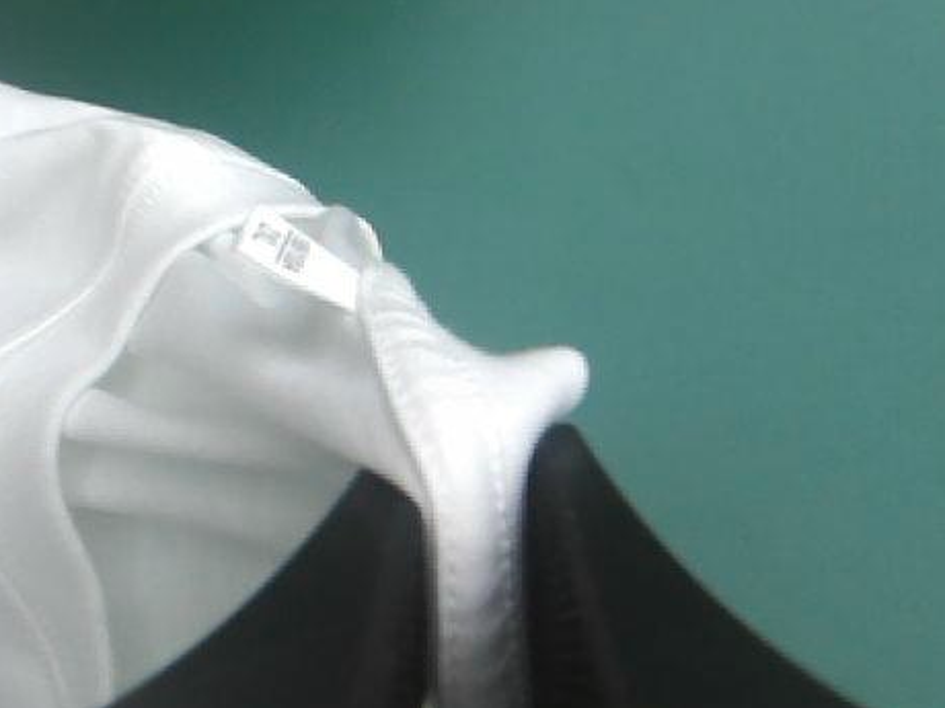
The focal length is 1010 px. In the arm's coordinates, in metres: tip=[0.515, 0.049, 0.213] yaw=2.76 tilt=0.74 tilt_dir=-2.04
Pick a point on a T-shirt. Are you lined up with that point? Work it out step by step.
T-shirt: pixel (471, 399)
Spot straight below the gripper: (481, 495)
Offset right in the picture ≈ -0.003 m
Offset up in the picture ≈ 0.007 m
Picture right, in the arm's axes = (cos(yaw), sin(yaw)) = (cos(2.76), sin(2.76)) = (-0.928, 0.372)
Picture up, in the arm's axes = (-sin(yaw), cos(yaw)) = (-0.372, -0.928)
Move = offset right × picture right + offset up × picture up = -0.003 × (-0.928, 0.372) + 0.007 × (-0.372, -0.928) = (0.000, -0.008) m
New position = tip + move = (0.515, 0.049) + (0.000, -0.008) = (0.515, 0.041) m
Length of the move = √(0.000² + (-0.008)²) = 0.008 m
Lined up (within 0.02 m)? 0.008 < 0.02, so yes
